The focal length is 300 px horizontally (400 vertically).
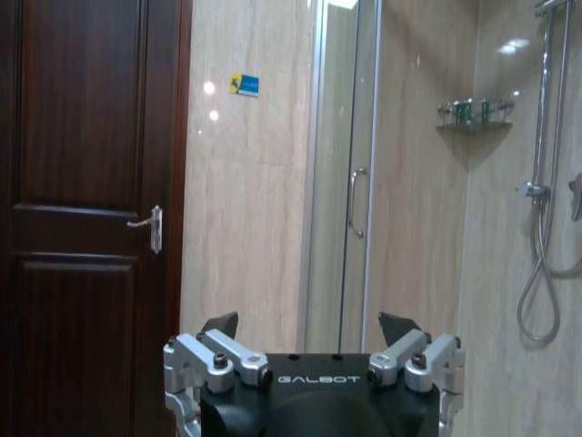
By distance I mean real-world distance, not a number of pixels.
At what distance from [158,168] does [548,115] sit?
162.4 cm

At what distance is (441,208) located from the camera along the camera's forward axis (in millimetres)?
1494

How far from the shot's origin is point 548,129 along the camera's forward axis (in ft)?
3.843

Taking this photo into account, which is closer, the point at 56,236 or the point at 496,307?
the point at 56,236

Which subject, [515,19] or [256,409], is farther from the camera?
[515,19]

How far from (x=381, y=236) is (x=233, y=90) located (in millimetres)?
843

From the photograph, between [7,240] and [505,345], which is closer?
[7,240]

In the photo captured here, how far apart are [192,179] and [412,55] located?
1.137 meters

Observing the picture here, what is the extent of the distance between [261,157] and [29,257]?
95.2 centimetres

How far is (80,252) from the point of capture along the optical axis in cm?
116.0

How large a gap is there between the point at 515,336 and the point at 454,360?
1441 mm

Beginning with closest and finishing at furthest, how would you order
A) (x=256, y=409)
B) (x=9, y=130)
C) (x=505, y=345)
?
(x=256, y=409), (x=9, y=130), (x=505, y=345)

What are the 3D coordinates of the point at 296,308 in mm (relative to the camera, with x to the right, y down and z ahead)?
(10, 293, 1296)

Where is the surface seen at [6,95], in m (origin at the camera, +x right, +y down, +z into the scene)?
(-1.083, -0.351, 1.088)

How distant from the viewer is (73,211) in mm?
1151

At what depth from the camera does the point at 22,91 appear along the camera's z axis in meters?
1.099

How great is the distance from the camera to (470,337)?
145.8cm

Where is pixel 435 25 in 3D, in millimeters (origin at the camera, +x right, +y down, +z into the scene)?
(710, -730, 1450)

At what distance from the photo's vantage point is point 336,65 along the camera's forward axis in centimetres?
130.3

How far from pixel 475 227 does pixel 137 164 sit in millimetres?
1616

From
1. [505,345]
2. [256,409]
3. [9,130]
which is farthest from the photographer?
[505,345]

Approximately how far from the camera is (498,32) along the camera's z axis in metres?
1.406

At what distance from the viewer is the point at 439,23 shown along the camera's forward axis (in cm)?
145.6
